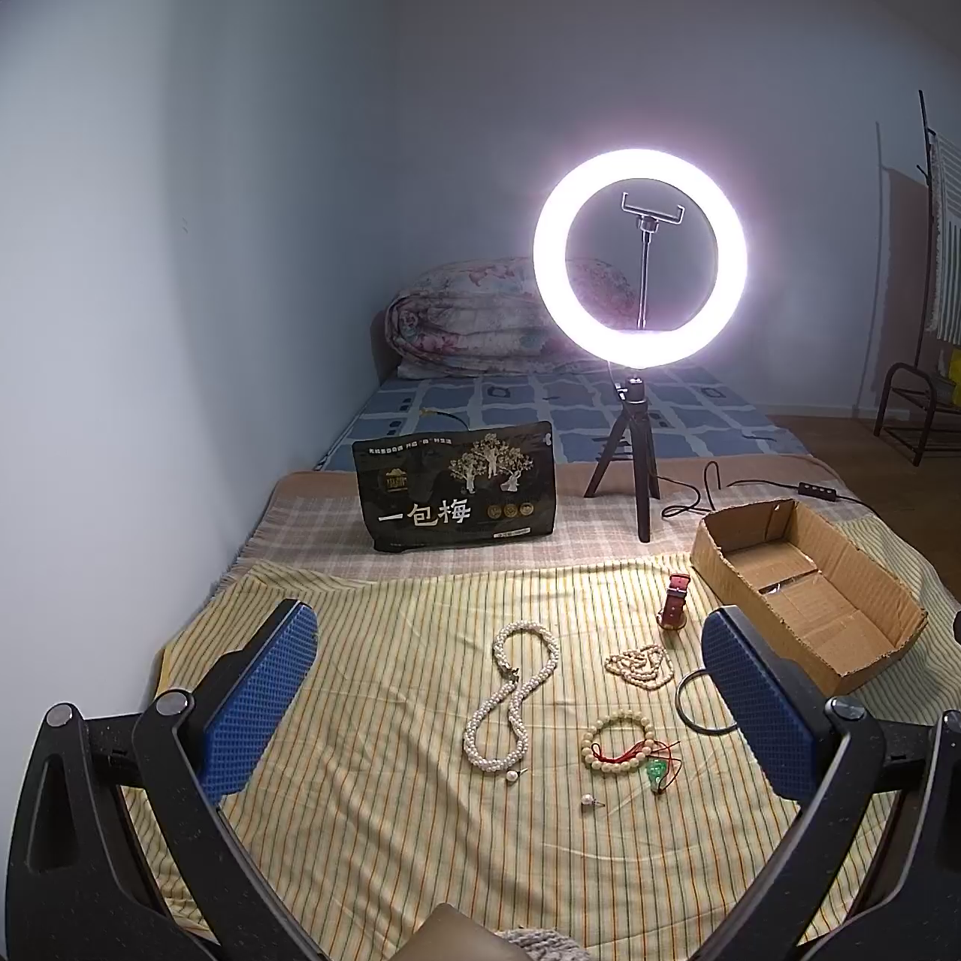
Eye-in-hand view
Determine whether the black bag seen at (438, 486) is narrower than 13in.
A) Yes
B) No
A

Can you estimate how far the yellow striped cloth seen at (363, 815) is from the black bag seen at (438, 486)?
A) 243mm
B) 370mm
B

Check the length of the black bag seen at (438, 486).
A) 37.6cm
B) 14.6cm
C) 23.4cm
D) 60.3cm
C

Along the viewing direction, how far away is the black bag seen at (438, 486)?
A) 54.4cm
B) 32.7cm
A

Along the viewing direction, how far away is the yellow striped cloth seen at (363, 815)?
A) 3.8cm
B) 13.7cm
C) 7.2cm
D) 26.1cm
D

